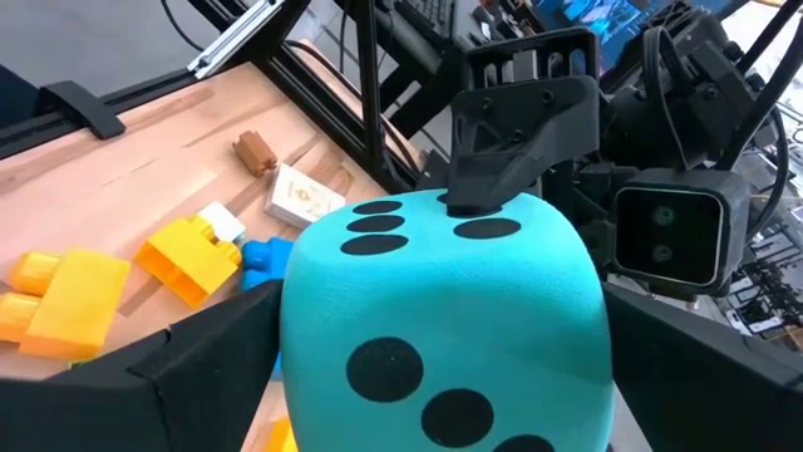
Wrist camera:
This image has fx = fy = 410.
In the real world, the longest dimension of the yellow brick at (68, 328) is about 69 millimeters.
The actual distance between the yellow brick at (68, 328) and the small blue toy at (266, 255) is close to 159 millimeters.
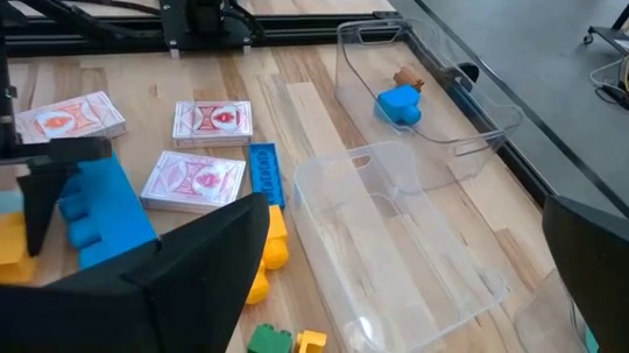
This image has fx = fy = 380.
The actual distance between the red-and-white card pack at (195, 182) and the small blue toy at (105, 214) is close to 86 millimeters.
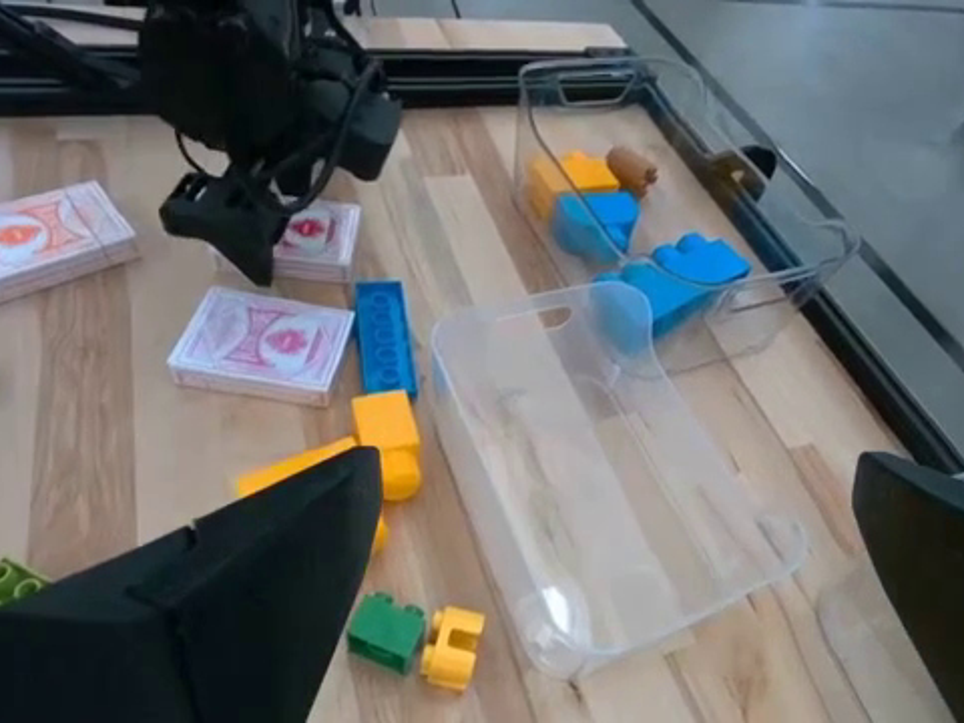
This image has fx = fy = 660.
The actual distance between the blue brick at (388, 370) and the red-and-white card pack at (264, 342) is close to 77 millimeters.
